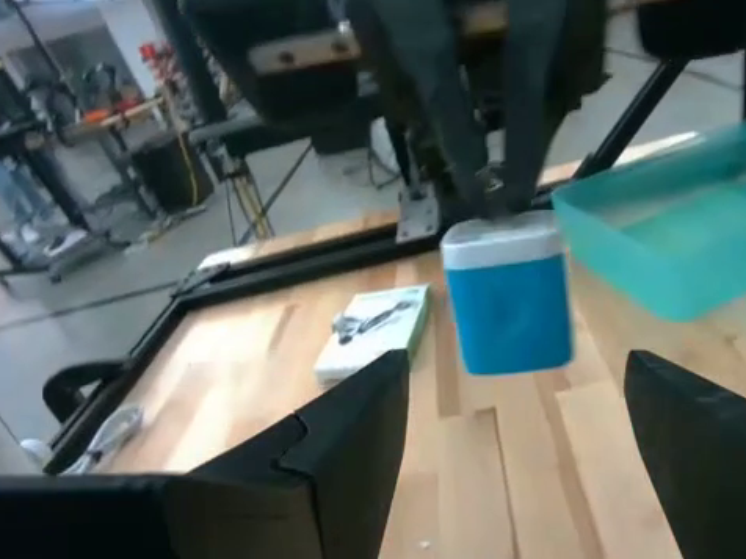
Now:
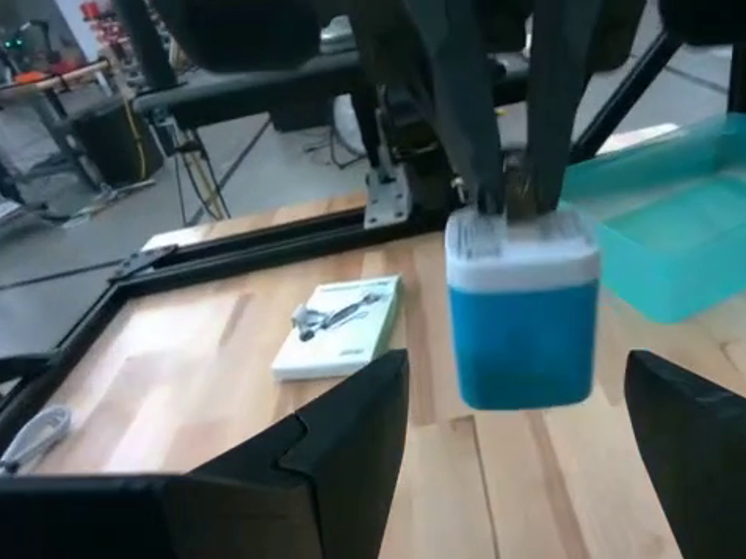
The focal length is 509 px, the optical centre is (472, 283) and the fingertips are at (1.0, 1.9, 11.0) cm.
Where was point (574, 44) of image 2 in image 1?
[533, 78]
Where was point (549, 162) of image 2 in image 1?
[519, 169]
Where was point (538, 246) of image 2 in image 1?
[508, 238]
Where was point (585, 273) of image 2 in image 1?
[547, 249]
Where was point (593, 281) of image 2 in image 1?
[556, 256]
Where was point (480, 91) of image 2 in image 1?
[467, 122]
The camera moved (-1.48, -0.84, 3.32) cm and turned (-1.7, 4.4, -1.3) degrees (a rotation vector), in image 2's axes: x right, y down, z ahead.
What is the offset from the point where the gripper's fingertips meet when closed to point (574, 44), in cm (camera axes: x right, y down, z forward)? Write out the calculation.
In image 1: (533, 78)
Lens distortion: small
With the camera's turn undone = (533, 78) rotated by (1.7, -4.4, 1.3) degrees = (499, 63)
Disparity in x = 499 − 574 = -75 px
Pixels from centre = 499 − 472 = 27 px
Depth = (focal length × move right − pixels from centre × move ahead) ÷ disparity = (509 × (-1.48) − 27 × 3.32) ÷ (-75) = (-753.32 − 89.64) ÷ (-75) = -842.96 ÷ (-75) = 11.2 cm
Right of the camera = (x − centre x) × depth ÷ focal length = (574 − 472) × 11.2 ÷ 509 = 2.2 cm
Down from the camera = (y − centre y) × depth ÷ focal length = (44 − 283) × 11.2 ÷ 509 = -5.3 cm
From the fingertips = (right, down, depth) − fingertips = (2.2, -5.3, 11.2) − (1.0, 1.9, 11.0) = (1.2, -7.2, 0.2) cm
Between the fingers? no
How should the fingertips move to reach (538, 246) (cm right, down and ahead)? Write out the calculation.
In image 1: (508, 238)
Lens distortion: small
With the camera's turn undone = (508, 238) rotated by (1.7, -4.4, 1.3) degrees = (470, 223)
Disparity in x = 470 − 538 = -68 px
Pixels from centre = 470 − 472 = -2 px
Depth = (focal length × move right − pixels from centre × move ahead) ÷ disparity = (509 × (-1.48) − (-2) × 3.32) ÷ (-68) = (-753.32 − (-6.64)) ÷ (-68) = -746.68 ÷ (-68) = 11.0 cm
Right of the camera = (x − centre x) × depth ÷ focal length = (538 − 472) × 11.0 ÷ 509 = 1.4 cm
Down from the camera = (y − centre y) × depth ÷ focal length = (246 − 283) × 11.0 ÷ 509 = -0.8 cm
From the fingertips = (right, down, depth) − fingertips = (1.4, -0.8, 11.0) − (1.0, 1.9, 11.0) = (0.4, -2.7, 0.0) cm
Between the fingers? no
